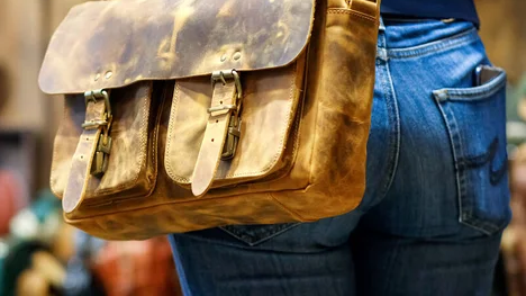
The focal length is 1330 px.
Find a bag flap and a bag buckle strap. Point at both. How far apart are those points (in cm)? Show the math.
Bag flap: at (186, 29), depth ~ 143.5 cm
Bag buckle strap: at (218, 131), depth ~ 136.0 cm
Difference across the image ~ 11.1 cm
Depth difference = 143.5 - 136.0 = 7.5 cm
Distance = sqrt(difference across the image**2 + depth difference**2) = sqrt(11.1**2 + 7.5**2) = 13.4 cm
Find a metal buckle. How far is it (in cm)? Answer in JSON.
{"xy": [233, 110], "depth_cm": 136.2}
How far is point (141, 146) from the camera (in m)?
1.432
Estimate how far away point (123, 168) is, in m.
1.439
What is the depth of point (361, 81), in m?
1.312
